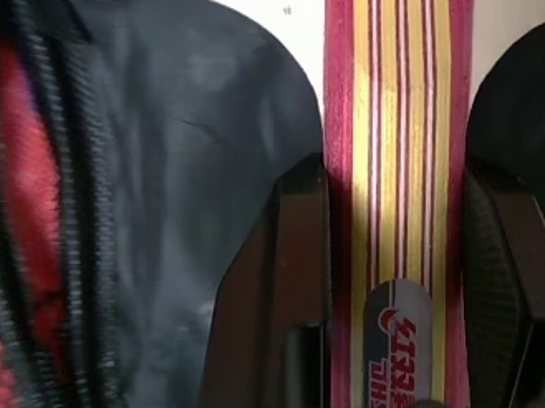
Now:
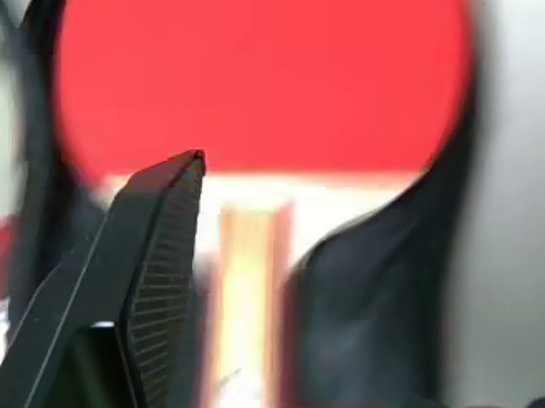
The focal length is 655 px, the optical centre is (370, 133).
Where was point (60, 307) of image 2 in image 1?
on the gripper
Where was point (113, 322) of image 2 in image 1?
on the gripper
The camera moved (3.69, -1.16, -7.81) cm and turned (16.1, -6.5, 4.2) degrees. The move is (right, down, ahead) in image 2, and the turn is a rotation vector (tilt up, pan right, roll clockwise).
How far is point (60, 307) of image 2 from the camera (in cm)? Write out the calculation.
Same point in image 1: it moves with the camera, so can't triangulate
Depth by eye ≈ 8.3 cm
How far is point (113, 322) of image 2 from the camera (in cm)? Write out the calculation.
Same point in image 1: it moves with the camera, so can't triangulate
Depth by eye ≈ 8.0 cm
